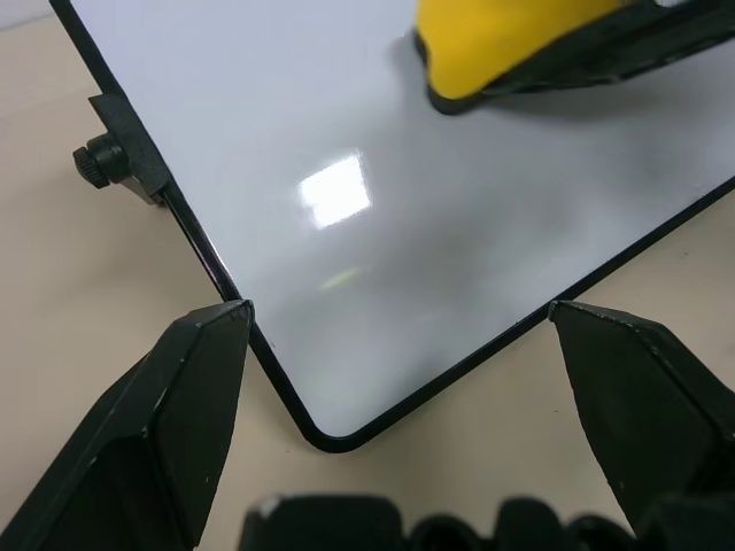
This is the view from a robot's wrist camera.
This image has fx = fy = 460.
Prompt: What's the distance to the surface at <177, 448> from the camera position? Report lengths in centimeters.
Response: 6.5

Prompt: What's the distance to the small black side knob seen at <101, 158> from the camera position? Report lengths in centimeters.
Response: 11.4

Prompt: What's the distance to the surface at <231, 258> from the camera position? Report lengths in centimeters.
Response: 12.5

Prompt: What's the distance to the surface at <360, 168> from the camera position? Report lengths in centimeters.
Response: 13.7

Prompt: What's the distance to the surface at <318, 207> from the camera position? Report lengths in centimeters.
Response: 13.2

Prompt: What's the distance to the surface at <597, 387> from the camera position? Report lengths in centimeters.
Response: 8.6

